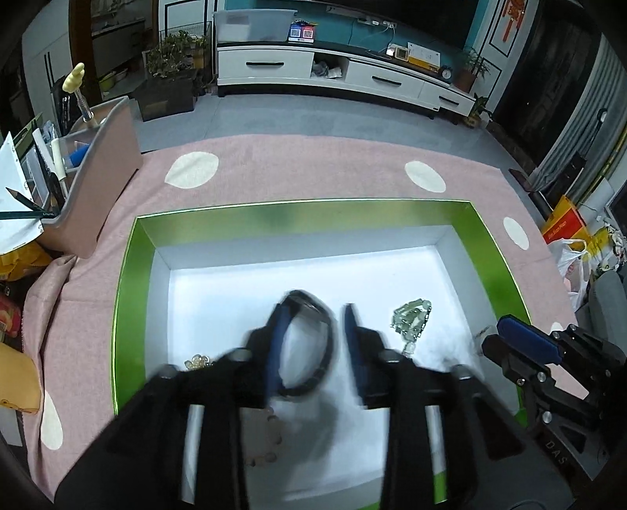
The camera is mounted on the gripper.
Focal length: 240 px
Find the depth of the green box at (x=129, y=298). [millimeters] 108
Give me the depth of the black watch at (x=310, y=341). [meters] 0.173
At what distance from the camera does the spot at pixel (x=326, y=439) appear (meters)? 0.131
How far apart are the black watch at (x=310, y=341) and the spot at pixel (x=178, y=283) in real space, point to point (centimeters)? 11.8
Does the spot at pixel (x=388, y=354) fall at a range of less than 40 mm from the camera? no
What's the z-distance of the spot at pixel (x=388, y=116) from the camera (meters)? 1.466
